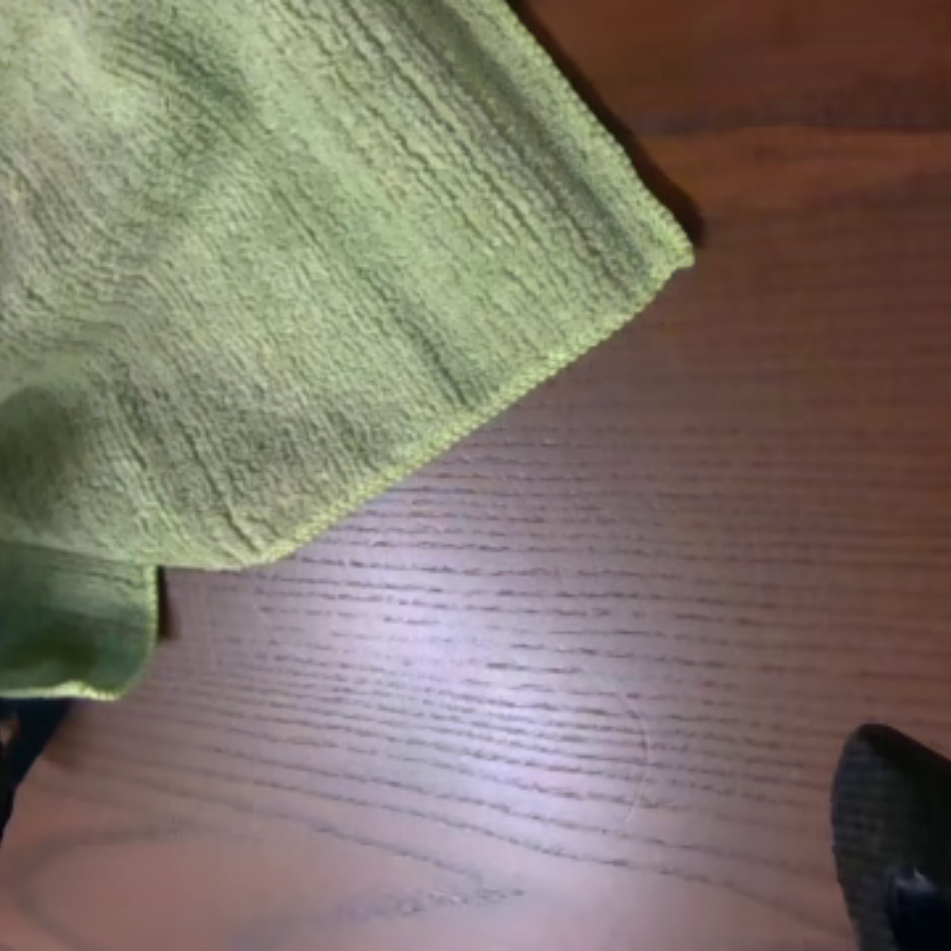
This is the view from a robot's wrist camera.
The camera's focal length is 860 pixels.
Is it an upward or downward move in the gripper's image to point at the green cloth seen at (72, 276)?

up

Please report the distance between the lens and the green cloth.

223 mm

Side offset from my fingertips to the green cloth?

left 90 mm

